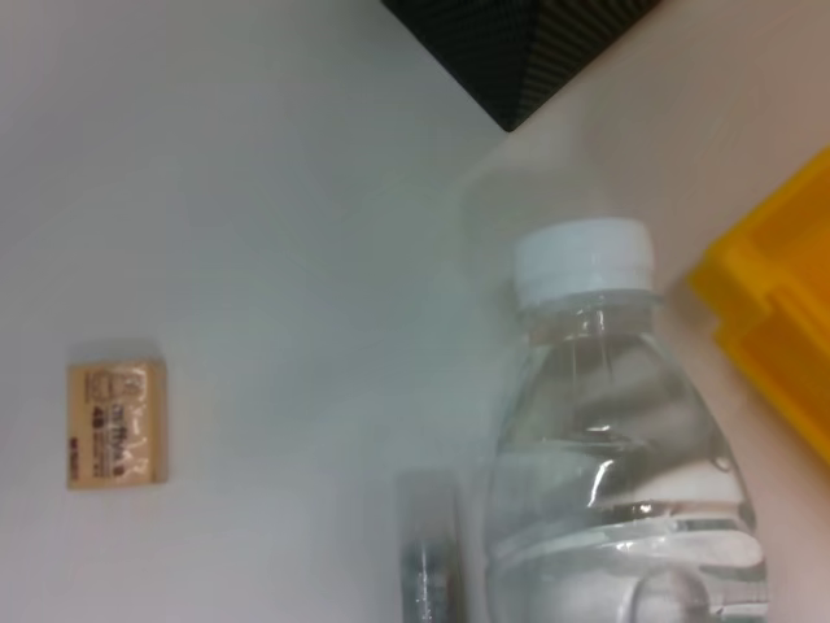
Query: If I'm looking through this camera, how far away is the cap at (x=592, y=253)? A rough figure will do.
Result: It's about 0.18 meters away.
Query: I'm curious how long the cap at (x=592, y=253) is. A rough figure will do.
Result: It's 0.03 meters long.
